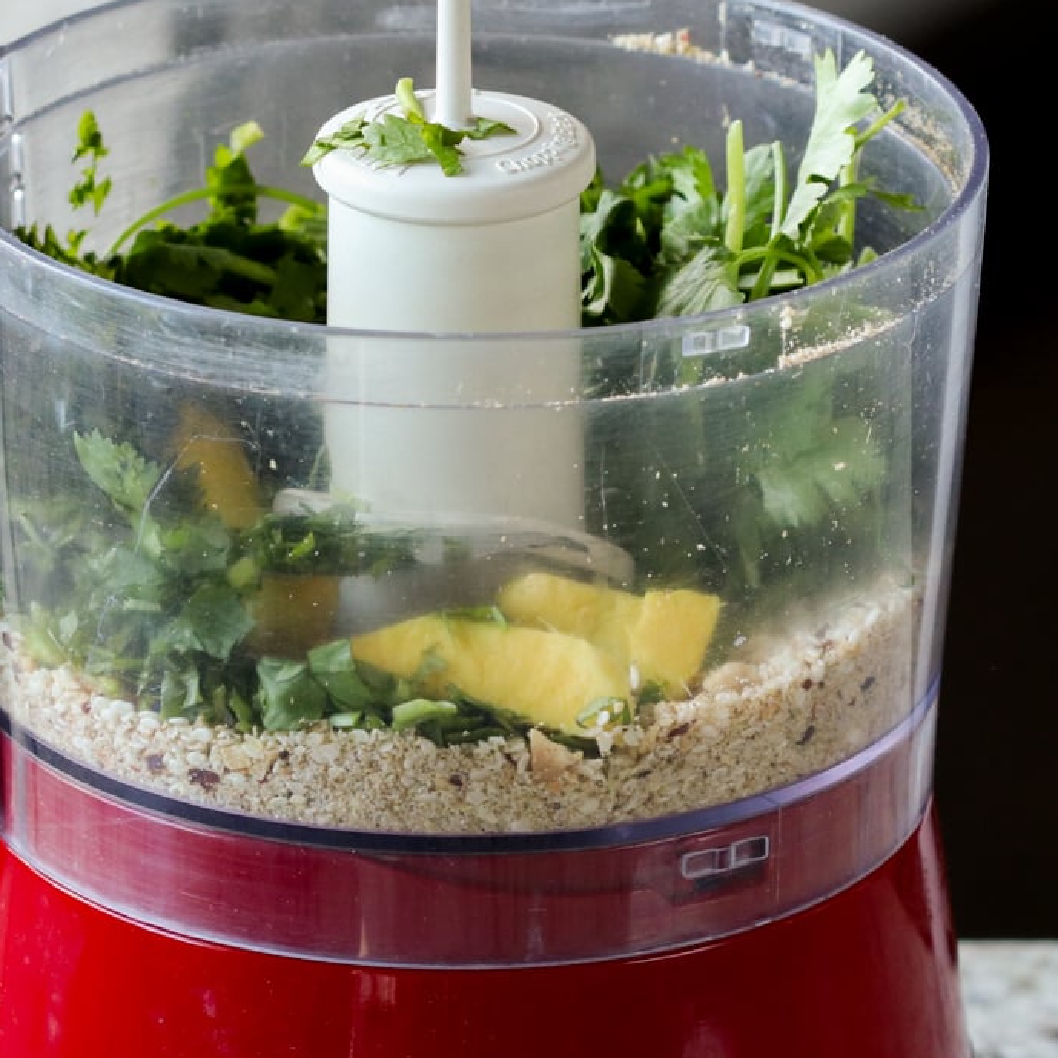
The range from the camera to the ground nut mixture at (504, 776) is 0.529 m.
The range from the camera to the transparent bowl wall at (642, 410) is 0.513 m.
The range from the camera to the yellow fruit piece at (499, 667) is 0.523 m.
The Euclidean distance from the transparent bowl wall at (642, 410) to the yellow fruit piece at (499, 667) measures 0.048 m.
